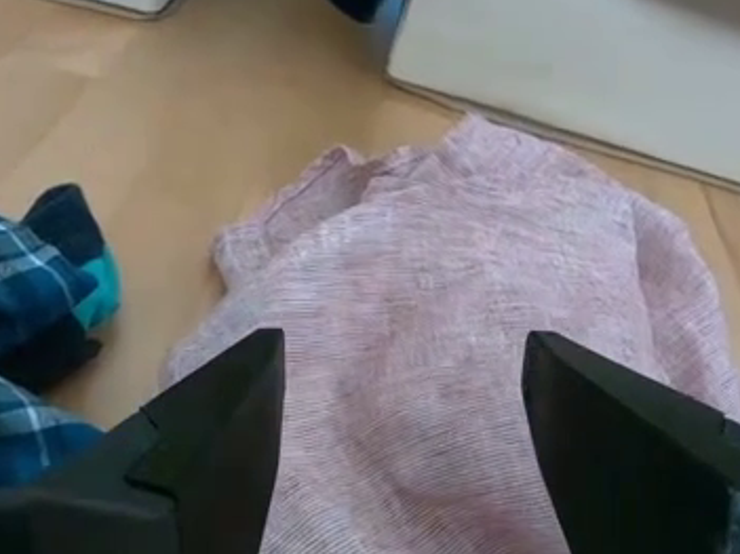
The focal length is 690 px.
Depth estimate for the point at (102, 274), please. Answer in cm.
Around 22.2 centimetres.

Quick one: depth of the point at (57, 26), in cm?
About 35.1 centimetres.

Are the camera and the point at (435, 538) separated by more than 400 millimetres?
No.

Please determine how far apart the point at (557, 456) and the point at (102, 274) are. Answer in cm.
Around 17.3 centimetres.

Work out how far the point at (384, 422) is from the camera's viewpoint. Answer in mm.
That's 171 millimetres.

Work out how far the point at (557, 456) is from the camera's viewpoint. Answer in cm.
It's roughly 9.4 centimetres from the lens.

